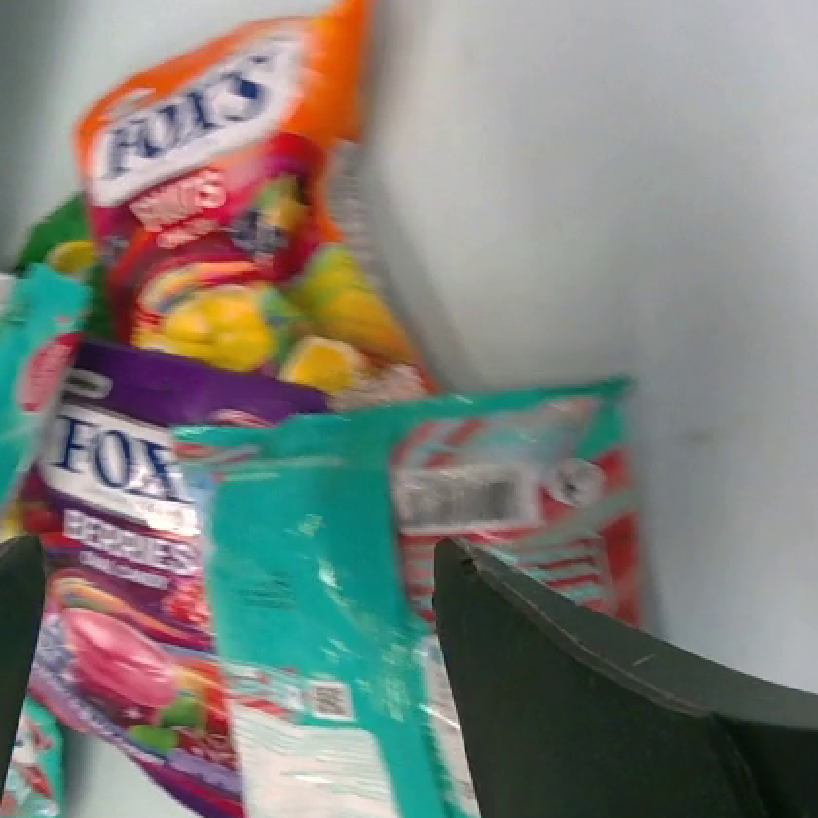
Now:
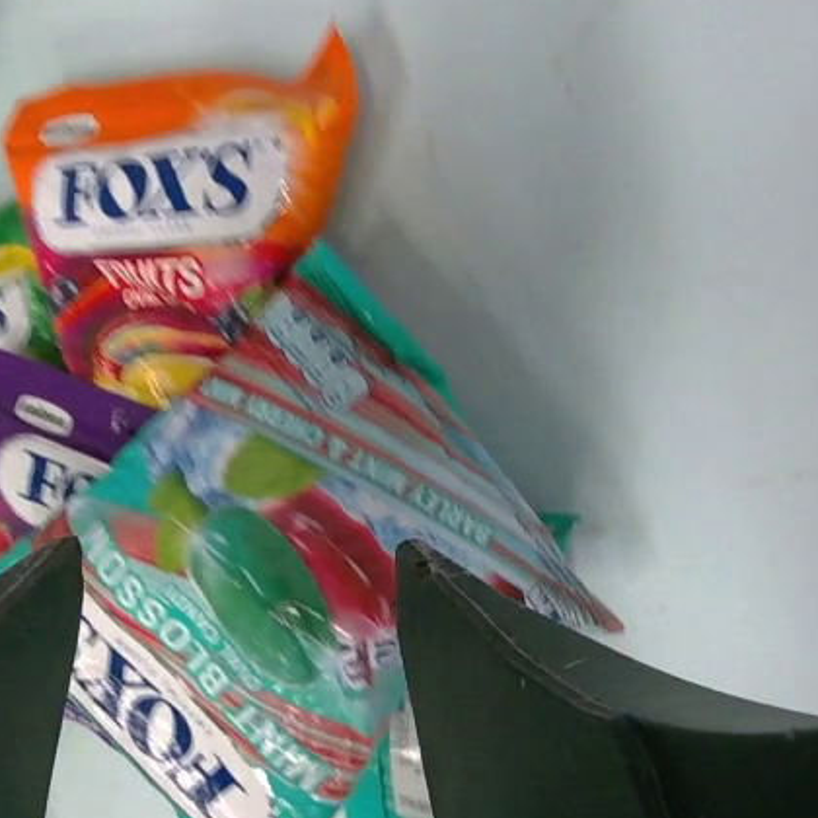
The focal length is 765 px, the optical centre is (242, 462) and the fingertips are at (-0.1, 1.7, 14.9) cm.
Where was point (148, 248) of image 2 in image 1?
[176, 172]
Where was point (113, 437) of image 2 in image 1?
[151, 395]
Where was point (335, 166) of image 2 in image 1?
[351, 57]
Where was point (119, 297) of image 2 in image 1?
[156, 242]
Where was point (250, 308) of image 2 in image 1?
[269, 205]
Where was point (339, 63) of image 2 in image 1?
out of view
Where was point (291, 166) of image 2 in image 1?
[302, 57]
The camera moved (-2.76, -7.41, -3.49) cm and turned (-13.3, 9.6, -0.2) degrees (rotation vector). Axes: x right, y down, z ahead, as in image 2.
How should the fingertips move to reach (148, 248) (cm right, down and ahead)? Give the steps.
Match in image 1: (176, 172)
Lens distortion: small
With the camera's turn undone = (176, 172) rotated by (13.3, -9.6, 0.2) degrees = (27, -70)
Parallax in y = -70 - 248 = -318 px
Pixels from centre = -70 - 462 = -532 px
Depth = (focal length * move down - pixels from centre * move ahead) / parallax = (765 * (-7.41) - (-532) * (-3.49)) / (-318) = (-5668.65 - 1856.68) / (-318) = -7525.33 / (-318) = 23.7 cm
Right of the camera = (x - centre x) * depth / focal length = (148 - 242) * 23.7 / 765 = -2.9 cm
Down from the camera = (y - centre y) * depth / focal length = (248 - 462) * 23.7 / 765 = -6.6 cm
From the fingertips = (right, down, depth) - fingertips = (-2.9, -6.6, 23.7) - (-0.1, 1.7, 14.9) = (-2.8, -8.3, 8.8) cm
If I closed now, would that point be between the fingertips? no
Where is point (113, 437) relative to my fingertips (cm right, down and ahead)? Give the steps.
Match in image 1: (151, 395)
Lens distortion: small
With the camera's turn undone = (151, 395) rotated by (13.3, -9.6, 0.2) degrees = (9, 202)
Parallax in y = 202 - 437 = -235 px
Pixels from centre = 202 - 462 = -260 px
Depth = (focal length * move down - pixels from centre * move ahead) / parallax = (765 * (-7.41) - (-260) * (-3.49)) / (-235) = (-5668.65 - 907.4) / (-235) = -6576.05 / (-235) = 28.0 cm
Right of the camera = (x - centre x) * depth / focal length = (113 - 242) * 28.0 / 765 = -4.7 cm
Down from the camera = (y - centre y) * depth / focal length = (437 - 462) * 28.0 / 765 = -0.9 cm
From the fingertips = (right, down, depth) - fingertips = (-4.7, -0.9, 28.0) - (-0.1, 1.7, 14.9) = (-4.6, -2.6, 13.1) cm
If I closed now, would that point be between the fingertips? no
